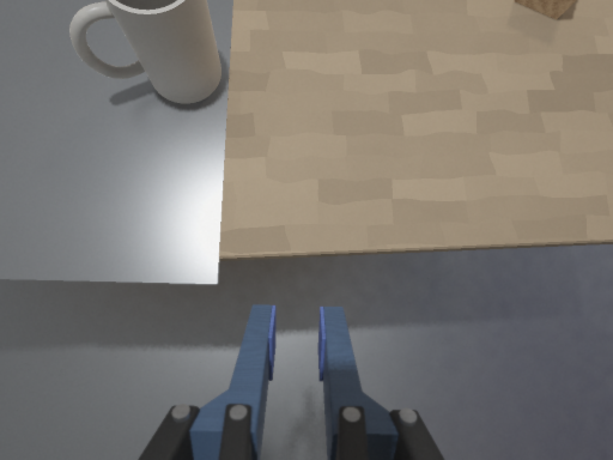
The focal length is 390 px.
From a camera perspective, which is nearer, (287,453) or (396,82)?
(396,82)

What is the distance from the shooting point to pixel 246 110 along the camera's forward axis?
35.8 centimetres

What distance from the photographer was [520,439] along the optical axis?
105.5 centimetres

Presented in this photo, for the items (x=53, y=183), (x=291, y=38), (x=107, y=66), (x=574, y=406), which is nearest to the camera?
(x=107, y=66)

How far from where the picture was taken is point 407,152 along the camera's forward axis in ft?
1.20

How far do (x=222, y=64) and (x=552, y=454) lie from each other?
4.209 ft

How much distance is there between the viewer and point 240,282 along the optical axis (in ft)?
3.46

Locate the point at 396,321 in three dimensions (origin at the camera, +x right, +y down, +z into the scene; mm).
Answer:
(253, 256, 1077)

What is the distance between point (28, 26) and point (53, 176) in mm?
145

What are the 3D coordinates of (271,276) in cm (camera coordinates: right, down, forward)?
(-9.8, 12.8, 106.5)

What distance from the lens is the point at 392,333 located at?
1.07 meters

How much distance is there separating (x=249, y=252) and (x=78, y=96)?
0.682 feet

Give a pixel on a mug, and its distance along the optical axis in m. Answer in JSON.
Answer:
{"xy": [158, 44], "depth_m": 0.269}

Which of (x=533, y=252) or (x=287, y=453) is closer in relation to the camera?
(x=287, y=453)

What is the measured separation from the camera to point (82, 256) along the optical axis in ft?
1.06

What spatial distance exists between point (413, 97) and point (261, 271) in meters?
0.77

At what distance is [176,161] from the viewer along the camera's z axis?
34.3 cm

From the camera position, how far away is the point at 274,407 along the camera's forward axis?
101.1cm
